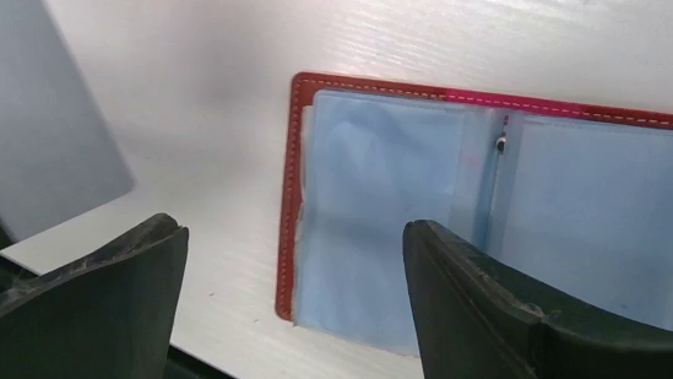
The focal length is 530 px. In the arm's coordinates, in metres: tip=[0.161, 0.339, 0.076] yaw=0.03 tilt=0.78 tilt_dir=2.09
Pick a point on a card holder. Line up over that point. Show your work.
Card holder: at (522, 215)
Where the gripper would land: (357, 186)
Error right in the image ≈ 0.058 m
Error up in the image ≈ -0.005 m
Image right, in the arm's axes = (cos(yaw), sin(yaw)) = (cos(0.03), sin(0.03)) = (1.000, 0.030)
Image up, in the arm's axes = (-sin(yaw), cos(yaw)) = (-0.030, 1.000)
Move = error right × image right + error up × image up = 0.058 × (1.000, 0.030) + (-0.005) × (-0.030, 1.000) = (0.058, -0.003) m
New position = tip + move = (0.161, 0.339) + (0.058, -0.003) = (0.219, 0.336) m
Distance to move = √(0.058² + (-0.003)²) = 0.058 m
Already lined up (within 0.02 m)? 0.058 ≥ 0.02, so no
